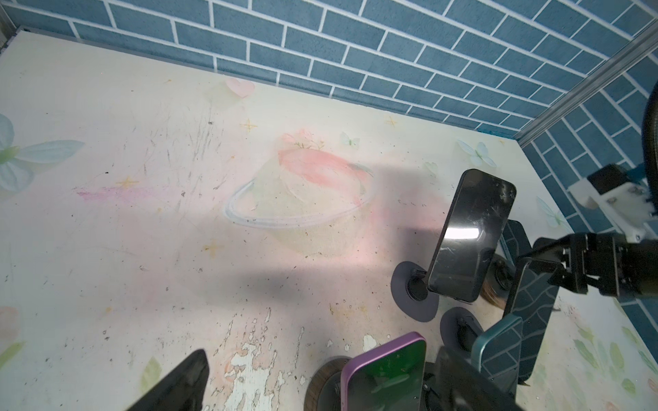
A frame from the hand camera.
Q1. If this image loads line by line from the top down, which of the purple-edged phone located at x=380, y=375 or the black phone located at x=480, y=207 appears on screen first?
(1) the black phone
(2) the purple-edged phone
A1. (1)

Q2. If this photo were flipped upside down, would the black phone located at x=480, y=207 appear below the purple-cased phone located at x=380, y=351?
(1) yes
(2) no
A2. (1)

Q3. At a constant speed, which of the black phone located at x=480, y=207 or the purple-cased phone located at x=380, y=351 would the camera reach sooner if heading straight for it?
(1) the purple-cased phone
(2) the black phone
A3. (1)

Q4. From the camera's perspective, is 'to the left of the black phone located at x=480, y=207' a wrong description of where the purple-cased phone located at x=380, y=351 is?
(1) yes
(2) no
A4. (2)

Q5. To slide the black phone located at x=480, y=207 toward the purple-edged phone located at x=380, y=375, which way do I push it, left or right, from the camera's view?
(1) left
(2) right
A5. (1)

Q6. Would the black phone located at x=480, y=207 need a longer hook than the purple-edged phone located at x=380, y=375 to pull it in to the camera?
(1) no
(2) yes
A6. (2)

